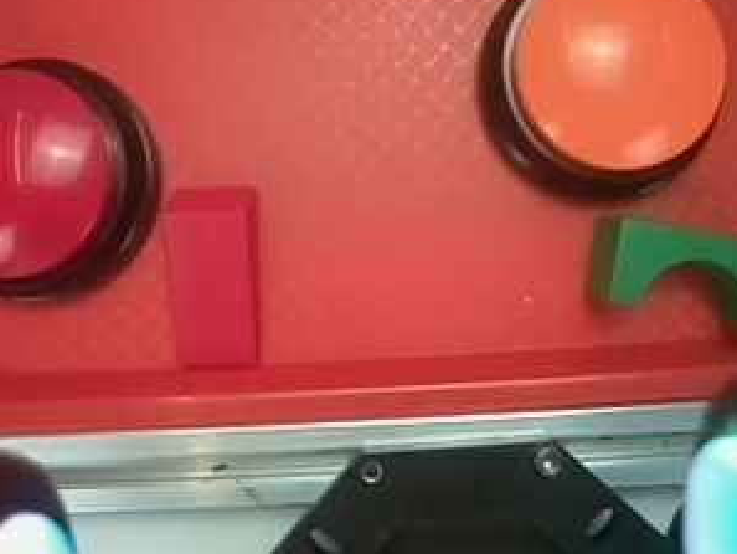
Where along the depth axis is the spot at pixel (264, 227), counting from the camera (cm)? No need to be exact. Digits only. 30
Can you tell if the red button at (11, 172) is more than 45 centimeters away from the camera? No
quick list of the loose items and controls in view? red button, orange button, red block, green arch block
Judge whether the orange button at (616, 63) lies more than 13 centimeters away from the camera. Yes
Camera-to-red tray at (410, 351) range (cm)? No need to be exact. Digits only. 30
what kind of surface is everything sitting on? red textured surface with a raised edge
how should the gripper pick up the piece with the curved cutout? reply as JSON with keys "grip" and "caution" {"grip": "pinch across its flat opposite faces", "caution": "avoid pressing the nearby button"}
